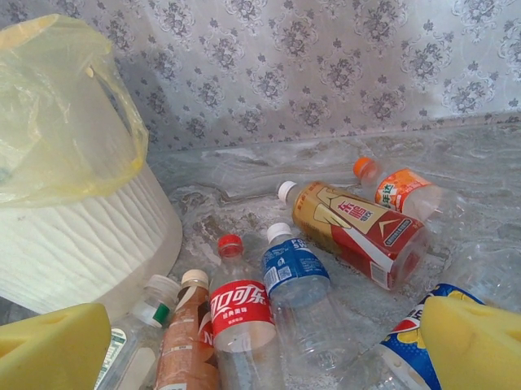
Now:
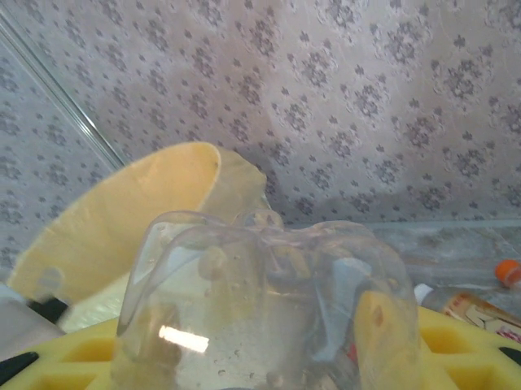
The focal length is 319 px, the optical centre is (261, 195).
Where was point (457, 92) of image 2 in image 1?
out of view
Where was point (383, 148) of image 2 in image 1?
[264, 57]
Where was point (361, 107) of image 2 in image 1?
[240, 8]
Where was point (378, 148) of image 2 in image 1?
[259, 57]
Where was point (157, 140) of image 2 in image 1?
hidden
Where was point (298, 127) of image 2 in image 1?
[179, 32]
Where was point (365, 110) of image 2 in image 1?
[243, 12]
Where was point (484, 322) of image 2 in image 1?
[330, 199]
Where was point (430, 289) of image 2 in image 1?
[294, 184]
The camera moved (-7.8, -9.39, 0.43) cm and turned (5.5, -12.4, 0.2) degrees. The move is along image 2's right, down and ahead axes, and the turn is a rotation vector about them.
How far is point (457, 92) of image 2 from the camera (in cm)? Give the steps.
In image 1: out of view, so can't triangulate
Depth: about 39.9 cm
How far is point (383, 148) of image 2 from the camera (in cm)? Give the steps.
In image 1: (264, 57)
Lens distortion: small
Corrected for the turn = (264, 57) rotated by (-5.5, 12.4, -0.2) degrees = (333, 89)
Parallax in y = 89 - 148 = -59 px
Pixels from centre = 89 - 195 = -106 px
Depth = (focal length * move down - pixels from centre * move ahead) / parallax = (319 * (-9.39) - (-106) * 0.43) / (-59) = (-2995.41 - (-45.58)) / (-59) = -2949.83 / (-59) = 50.0 cm
